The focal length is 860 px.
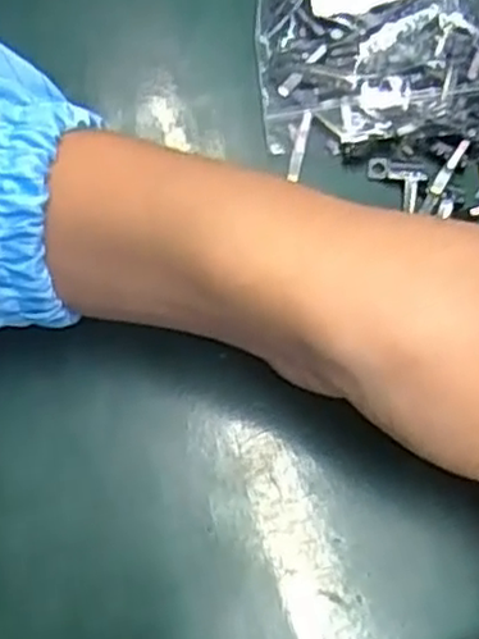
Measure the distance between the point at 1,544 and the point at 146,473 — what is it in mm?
44

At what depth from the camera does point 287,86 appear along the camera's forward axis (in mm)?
273

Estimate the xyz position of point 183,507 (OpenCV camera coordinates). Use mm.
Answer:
(-16, 53, 238)

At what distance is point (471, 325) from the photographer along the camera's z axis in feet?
0.59

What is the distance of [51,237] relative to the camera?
200 mm

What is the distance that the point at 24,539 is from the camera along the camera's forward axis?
9.14 inches

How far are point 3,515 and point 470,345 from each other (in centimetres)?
13.6

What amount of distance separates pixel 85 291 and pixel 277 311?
52mm

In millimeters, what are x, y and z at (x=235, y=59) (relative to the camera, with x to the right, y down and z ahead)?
(-2, -111, 378)

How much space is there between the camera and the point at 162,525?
236mm

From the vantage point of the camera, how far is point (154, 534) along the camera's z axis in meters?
0.23

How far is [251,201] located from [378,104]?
10.0 centimetres

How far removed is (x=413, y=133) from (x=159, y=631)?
0.546ft

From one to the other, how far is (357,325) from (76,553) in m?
0.11

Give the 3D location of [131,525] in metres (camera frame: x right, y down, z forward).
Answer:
(-0.030, 0.058, 0.235)

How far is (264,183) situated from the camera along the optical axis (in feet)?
0.63

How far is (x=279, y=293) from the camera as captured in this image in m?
0.18

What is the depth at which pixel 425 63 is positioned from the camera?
0.27 metres
